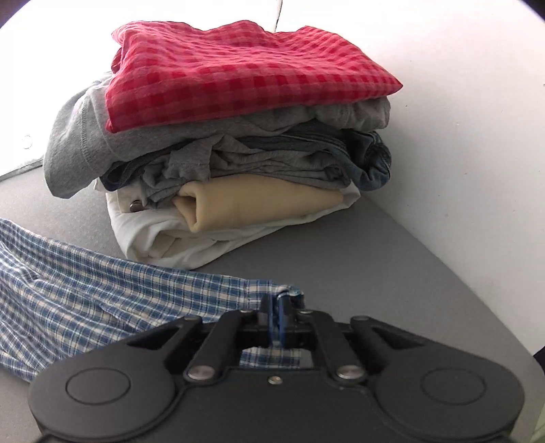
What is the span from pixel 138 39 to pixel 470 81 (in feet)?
1.14

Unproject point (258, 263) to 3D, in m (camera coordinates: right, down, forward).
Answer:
(-0.019, 0.026, 0.247)

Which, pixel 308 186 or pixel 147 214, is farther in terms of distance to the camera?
pixel 308 186

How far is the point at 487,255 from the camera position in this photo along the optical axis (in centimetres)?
24.3

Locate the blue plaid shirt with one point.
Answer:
[102, 289]

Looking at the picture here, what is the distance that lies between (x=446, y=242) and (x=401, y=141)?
157 mm

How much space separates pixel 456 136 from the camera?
0.24m

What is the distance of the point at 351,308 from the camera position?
0.739 ft

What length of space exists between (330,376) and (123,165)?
0.721 feet

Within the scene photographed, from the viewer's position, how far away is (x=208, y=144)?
0.18 meters

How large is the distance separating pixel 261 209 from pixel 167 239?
8.8 centimetres

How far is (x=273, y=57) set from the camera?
17.6 centimetres

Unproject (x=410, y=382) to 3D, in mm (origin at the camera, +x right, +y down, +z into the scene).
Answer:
(32, 35, 47)

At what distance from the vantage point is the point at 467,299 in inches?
10.13

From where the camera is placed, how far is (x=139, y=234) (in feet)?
0.60

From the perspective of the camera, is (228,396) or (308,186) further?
(308,186)

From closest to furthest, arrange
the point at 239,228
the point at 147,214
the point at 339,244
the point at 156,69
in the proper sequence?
the point at 156,69, the point at 147,214, the point at 239,228, the point at 339,244

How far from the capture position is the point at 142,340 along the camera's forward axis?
0.07m
